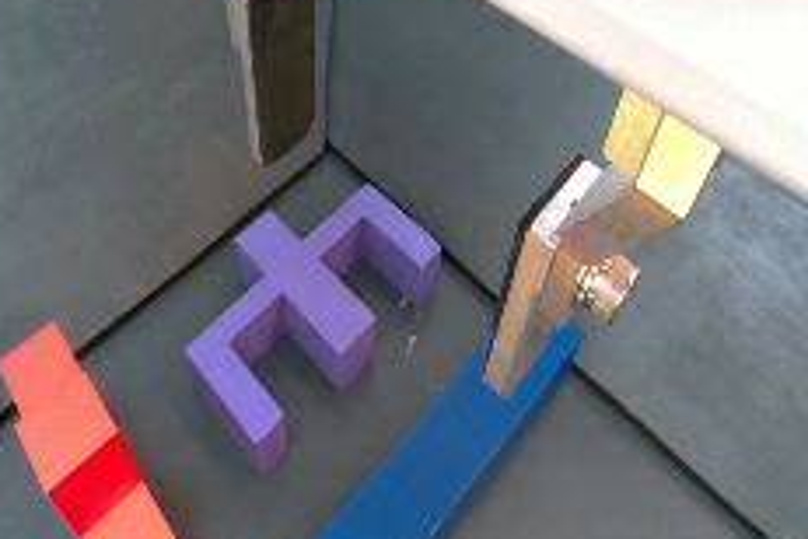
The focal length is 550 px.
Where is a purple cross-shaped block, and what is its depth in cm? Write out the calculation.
Location: (295, 292)
Opposite edges: (210, 400), (391, 205)
Apparent size = √((391 - 210)² + (400 - 205)²) = 266 px
True size ≈ 15.4 cm
Depth = focal length × true size / apparent size = 550 × 15.4 / 266 = 31.8 cm
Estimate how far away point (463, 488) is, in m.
0.271
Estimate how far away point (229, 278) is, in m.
0.382
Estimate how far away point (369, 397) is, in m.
0.337
